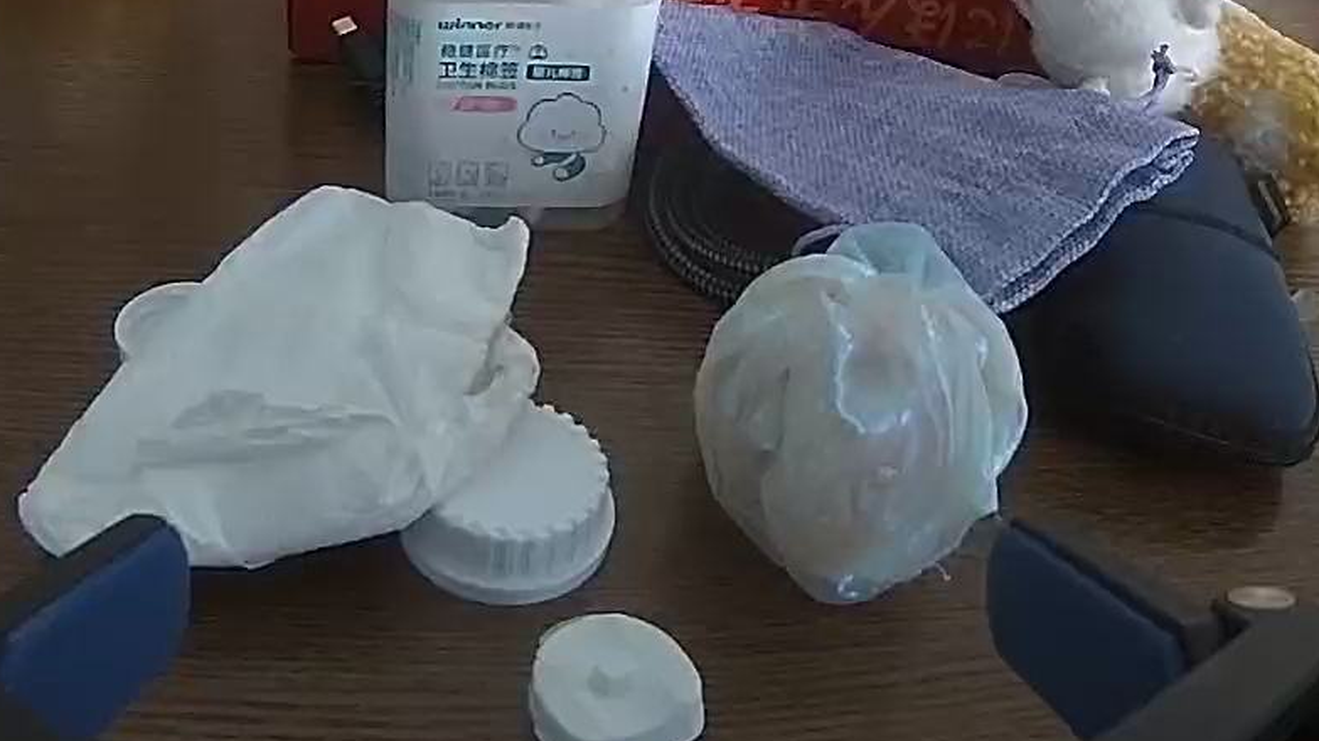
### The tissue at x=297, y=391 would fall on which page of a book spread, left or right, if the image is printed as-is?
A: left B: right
A

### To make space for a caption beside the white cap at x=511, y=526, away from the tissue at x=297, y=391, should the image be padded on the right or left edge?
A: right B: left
A

